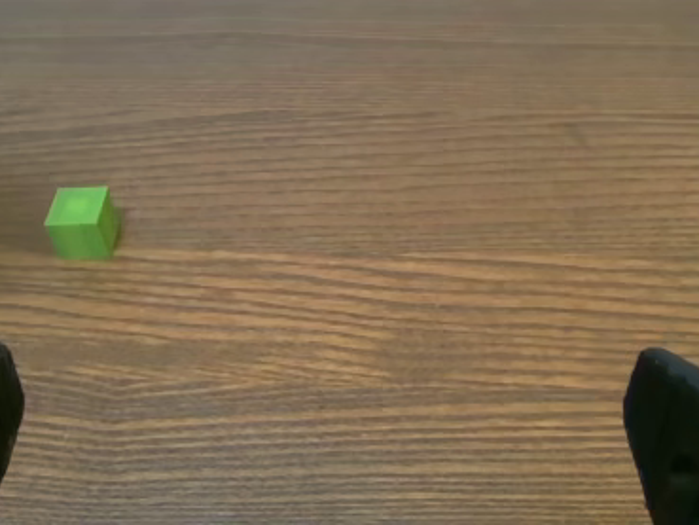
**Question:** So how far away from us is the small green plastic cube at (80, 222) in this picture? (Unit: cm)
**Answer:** It's about 30.8 centimetres away.

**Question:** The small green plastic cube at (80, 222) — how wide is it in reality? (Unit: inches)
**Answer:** 1.4 inches

